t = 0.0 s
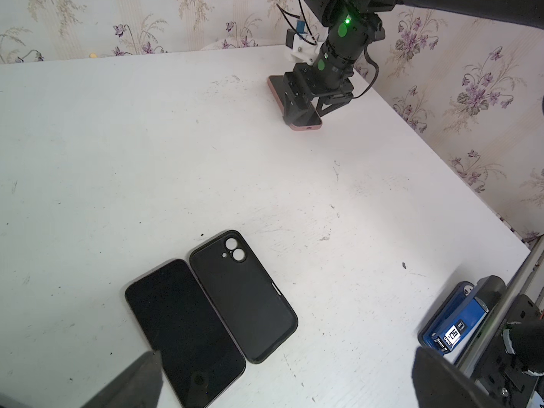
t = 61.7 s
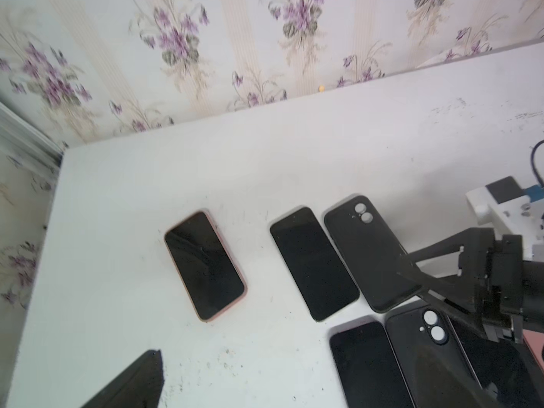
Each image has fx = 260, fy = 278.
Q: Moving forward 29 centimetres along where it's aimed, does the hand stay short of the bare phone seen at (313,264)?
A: No
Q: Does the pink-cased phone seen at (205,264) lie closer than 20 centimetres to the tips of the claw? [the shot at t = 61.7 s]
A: No
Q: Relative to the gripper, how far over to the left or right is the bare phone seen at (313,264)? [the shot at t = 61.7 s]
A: I'd say 3.2 centimetres right.
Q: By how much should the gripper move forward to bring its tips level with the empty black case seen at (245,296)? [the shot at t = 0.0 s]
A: Around 18.7 centimetres forward.
